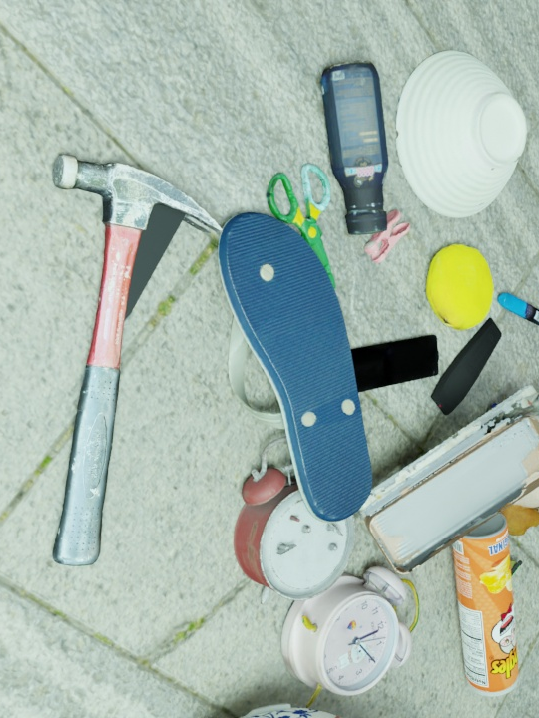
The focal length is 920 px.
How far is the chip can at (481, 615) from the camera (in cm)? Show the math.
Edges: (480, 524), (495, 695)
Physical size across the view: about 19.5 cm
Apparent size = sqrt((495 - 480)^2 + (695 - 524)^2) = 172 px
Distance = focal length * physical size / apparent size = 920 * 19.5 / 172 = 104.3 cm
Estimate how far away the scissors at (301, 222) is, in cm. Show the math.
Edges: (328, 178), (332, 285)
Physical size across the view: about 10.4 cm
Apparent size = sqrt((332 - 328)^2 + (285 - 178)^2) = 107 px
Distance = focal length * physical size / apparent size = 920 * 10.4 / 107 = 89.4 cm
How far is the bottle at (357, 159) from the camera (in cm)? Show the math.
Edges: (349, 62), (369, 235)
Physical size across the view: about 16.6 cm
Apparent size = sqrt((369 - 349)^2 + (235 - 62)^2) = 174 px
Distance = focal length * physical size / apparent size = 920 * 16.6 / 174 = 87.8 cm
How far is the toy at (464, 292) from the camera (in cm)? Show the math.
Edges: (458, 243), (458, 330)
Physical size across the view: about 9.4 cm
Apparent size = 330 - 243 = 87 px
Distance = focal length * physical size / apparent size = 920 * 9.4 / 87 = 99.4 cm
